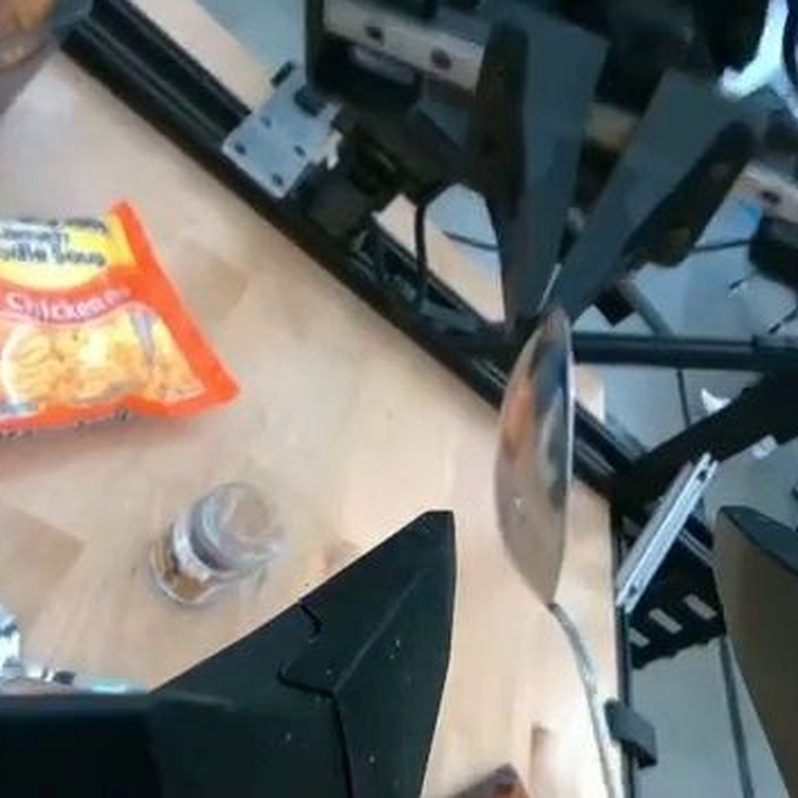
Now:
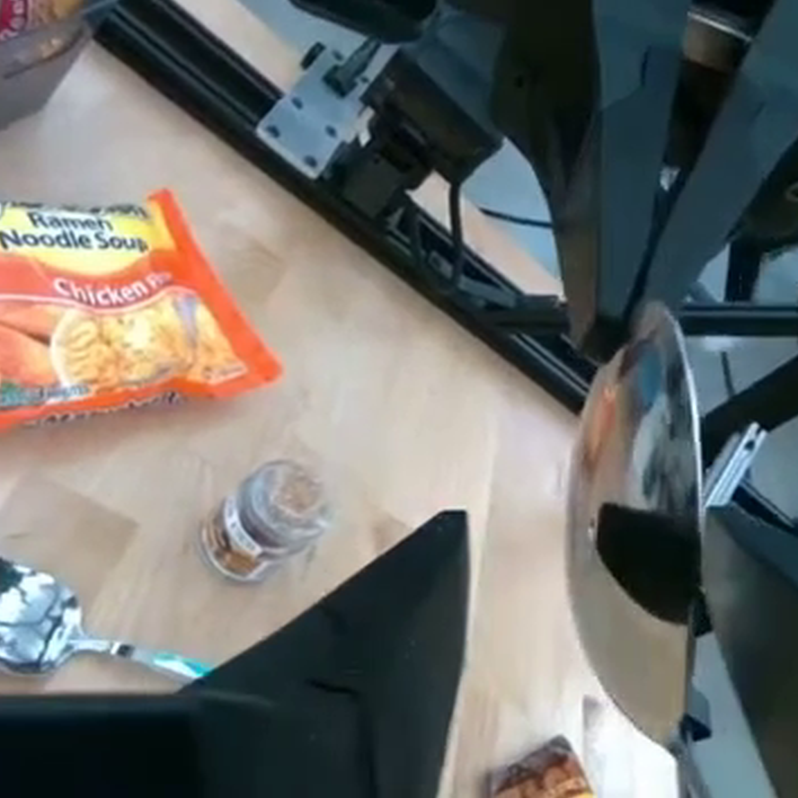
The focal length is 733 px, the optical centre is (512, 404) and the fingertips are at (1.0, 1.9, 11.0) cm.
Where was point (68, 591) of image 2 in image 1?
[6, 617]
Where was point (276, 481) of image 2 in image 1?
[229, 503]
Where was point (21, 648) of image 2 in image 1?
out of view
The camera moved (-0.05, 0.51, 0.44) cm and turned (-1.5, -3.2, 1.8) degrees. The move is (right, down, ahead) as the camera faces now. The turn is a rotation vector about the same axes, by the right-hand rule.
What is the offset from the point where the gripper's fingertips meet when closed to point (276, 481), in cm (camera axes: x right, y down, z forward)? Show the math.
In image 1: (229, 503)
Lens distortion: small
Corrected for the turn = (229, 503) rotated by (1.5, 3.2, -1.8) degrees = (279, 490)
Disparity in y = 490 - 481 = 9 px, too small to triangulate
Depth by eye ~ 31.4 cm
Right of the camera = (x - centre x) * depth / focal length = (276 - 512) * 31.4 / 733 = -10.1 cm
Down from the camera = (y - centre y) * depth / focal length = (481 - 404) * 31.4 / 733 = 3.3 cm
From the fingertips = (right, down, depth) - fingertips = (-10.1, 3.3, 31.4) - (1.0, 1.9, 11.0) = (-11.1, 1.4, 20.4) cm
If I closed now, would that point be between the fingertips? no
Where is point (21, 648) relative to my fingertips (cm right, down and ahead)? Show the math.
In image 1: out of view, so can't triangulate
Depth by eye ~ 25.2 cm
Right of the camera ~ -17.1 cm
Down from the camera ~ 8.5 cm
From the fingertips = (right, down, depth) - fingertips = (-17.1, 8.5, 25.2) - (1.0, 1.9, 11.0) = (-18.1, 6.6, 14.2) cm
If I closed now, would that point be between the fingertips? no
